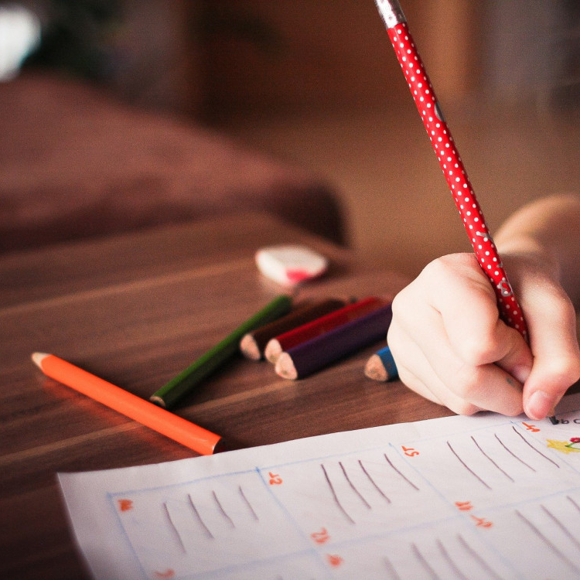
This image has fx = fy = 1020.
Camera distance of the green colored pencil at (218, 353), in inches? The green colored pencil at (218, 353) sits about 15.6 inches away.
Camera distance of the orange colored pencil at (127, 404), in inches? The orange colored pencil at (127, 404) sits about 14.0 inches away.
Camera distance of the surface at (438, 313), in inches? The surface at (438, 313) sits about 13.2 inches away.
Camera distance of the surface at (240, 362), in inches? The surface at (240, 362) sits about 15.9 inches away.
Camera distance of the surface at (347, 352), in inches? The surface at (347, 352) sits about 15.8 inches away.
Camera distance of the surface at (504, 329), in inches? The surface at (504, 329) sits about 12.7 inches away.
